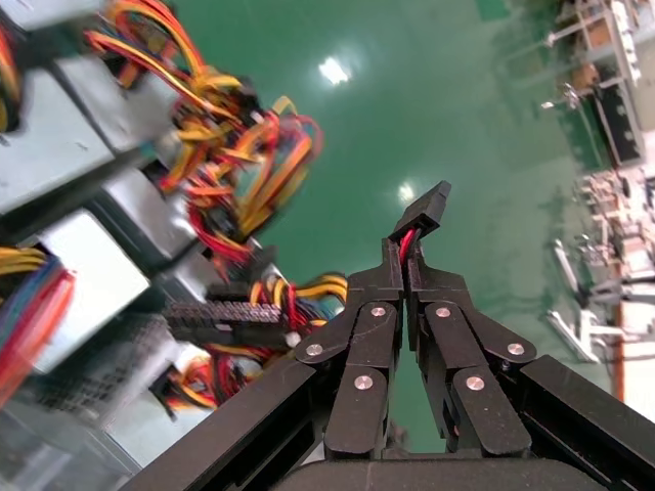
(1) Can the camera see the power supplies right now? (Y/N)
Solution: Y.
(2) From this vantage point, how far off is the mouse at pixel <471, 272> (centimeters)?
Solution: I don't see a mouse.
